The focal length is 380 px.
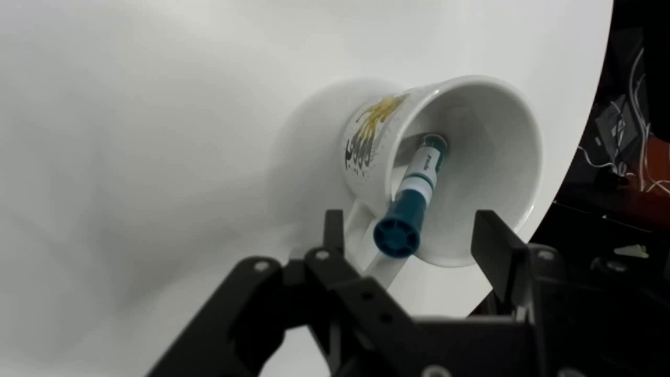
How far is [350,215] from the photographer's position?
240 millimetres

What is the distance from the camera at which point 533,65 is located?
0.293 m

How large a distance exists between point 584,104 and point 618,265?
0.259 metres

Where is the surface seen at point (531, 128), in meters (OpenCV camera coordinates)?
(0.099, -0.032, 0.195)

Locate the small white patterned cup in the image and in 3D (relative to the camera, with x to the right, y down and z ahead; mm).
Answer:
[484,157], at (88, -20, 228)

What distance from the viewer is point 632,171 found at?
143.5 cm

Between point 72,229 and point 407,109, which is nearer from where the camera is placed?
point 407,109

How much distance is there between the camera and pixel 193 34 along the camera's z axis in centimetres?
20.8

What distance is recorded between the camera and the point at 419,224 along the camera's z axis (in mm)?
150

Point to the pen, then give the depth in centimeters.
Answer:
(417, 195), 16.9 centimeters

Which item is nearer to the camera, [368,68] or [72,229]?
[72,229]

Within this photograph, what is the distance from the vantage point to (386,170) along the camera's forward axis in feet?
0.557

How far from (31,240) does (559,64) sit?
0.372 meters

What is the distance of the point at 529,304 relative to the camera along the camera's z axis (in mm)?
96

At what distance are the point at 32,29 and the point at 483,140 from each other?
0.240 metres

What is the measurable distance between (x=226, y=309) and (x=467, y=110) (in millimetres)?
178

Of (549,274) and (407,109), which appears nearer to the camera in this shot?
(549,274)

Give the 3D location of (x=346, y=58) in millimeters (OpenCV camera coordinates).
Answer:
(7, -82, 240)

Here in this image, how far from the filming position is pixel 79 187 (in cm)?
20.5
